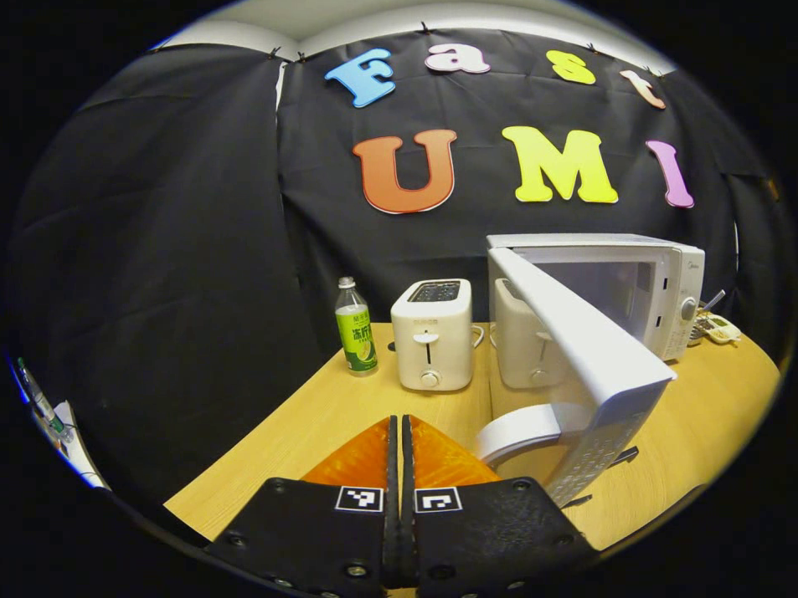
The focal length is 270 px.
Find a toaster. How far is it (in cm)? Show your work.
Pixel: (431, 308)
Endpoints: (393, 335), (472, 334)
Apparent size = √((472 − 393)² + (335 − 334)²) = 79 px
Physical size ≈ 11.6 cm
Distance from the camera = focal length × physical size / apparent size = 270 × 11.6 / 79 = 39.6 cm
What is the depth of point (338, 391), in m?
0.425
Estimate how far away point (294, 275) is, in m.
0.737
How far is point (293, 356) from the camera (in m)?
0.743
